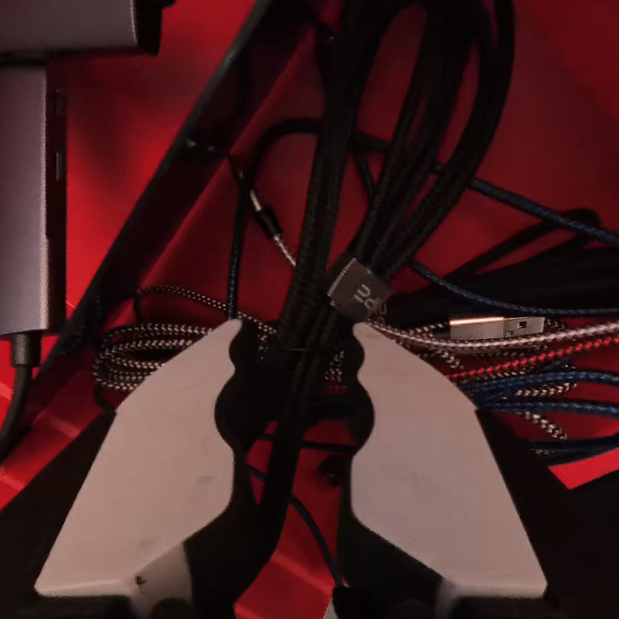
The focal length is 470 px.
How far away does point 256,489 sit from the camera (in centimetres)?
17.2

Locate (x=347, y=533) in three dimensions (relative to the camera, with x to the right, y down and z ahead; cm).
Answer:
(0.6, 3.7, 7.1)

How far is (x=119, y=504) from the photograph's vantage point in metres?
0.071

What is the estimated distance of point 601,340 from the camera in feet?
0.408

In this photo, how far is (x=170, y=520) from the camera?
0.223 feet

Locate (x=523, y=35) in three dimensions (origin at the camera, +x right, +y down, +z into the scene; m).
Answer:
(0.056, -0.070, 0.133)

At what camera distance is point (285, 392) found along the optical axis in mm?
126

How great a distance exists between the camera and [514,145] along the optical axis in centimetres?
14.6

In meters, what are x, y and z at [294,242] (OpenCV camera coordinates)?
(-0.006, -0.022, 0.170)

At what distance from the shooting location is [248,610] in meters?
0.170

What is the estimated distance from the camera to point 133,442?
8.3 centimetres

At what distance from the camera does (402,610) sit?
0.182 feet
